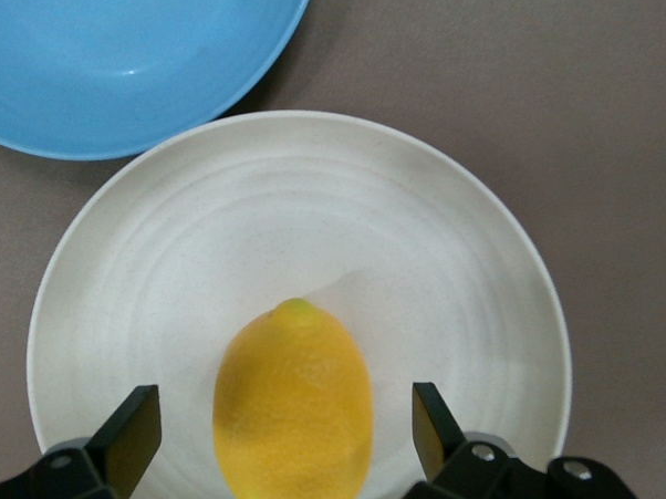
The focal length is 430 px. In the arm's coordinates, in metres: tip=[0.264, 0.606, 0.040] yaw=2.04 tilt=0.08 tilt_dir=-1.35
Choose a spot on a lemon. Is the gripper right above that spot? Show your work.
Lemon: at (292, 402)
Going straight down, the gripper lands at: (286, 391)
Gap right in the image ≈ 0.004 m
Gap up in the image ≈ 0.000 m
Image right, in the arm's axes = (cos(yaw), sin(yaw)) = (cos(2.04), sin(2.04)) = (-0.452, 0.892)
Image up, in the arm's axes = (-sin(yaw), cos(yaw)) = (-0.892, -0.452)
Move = gap right × image right + gap up × image up = 0.004 × (-0.452, 0.892) + 0.000 × (-0.892, -0.452) = (-0.002, 0.004) m
Goal = tip + move = (0.264, 0.606) + (-0.002, 0.004) = (0.262, 0.610) m
Length of the move = √((-0.002)² + 0.004²) = 0.004 m
Lined up (within 0.02 m)? 0.004 < 0.02, so yes
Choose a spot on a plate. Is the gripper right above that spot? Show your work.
Plate: at (478, 255)
Going straight down, the gripper lands at: (286, 391)
Gap right in the image ≈ 0.076 m
Gap up in the image ≈ 0.050 m
Image right, in the arm's axes = (cos(yaw), sin(yaw)) = (cos(2.04), sin(2.04)) = (-0.452, 0.892)
Image up, in the arm's axes = (-sin(yaw), cos(yaw)) = (-0.892, -0.452)
Move = gap right × image right + gap up × image up = 0.076 × (-0.452, 0.892) + 0.050 × (-0.892, -0.452) = (-0.079, 0.045) m
Goal = tip + move = (0.264, 0.606) + (-0.079, 0.045) = (0.185, 0.651) m
Length of the move = √((-0.079)² + 0.045²) = 0.091 m
Lined up (within 0.02 m)? 0.091 ≥ 0.02, so no
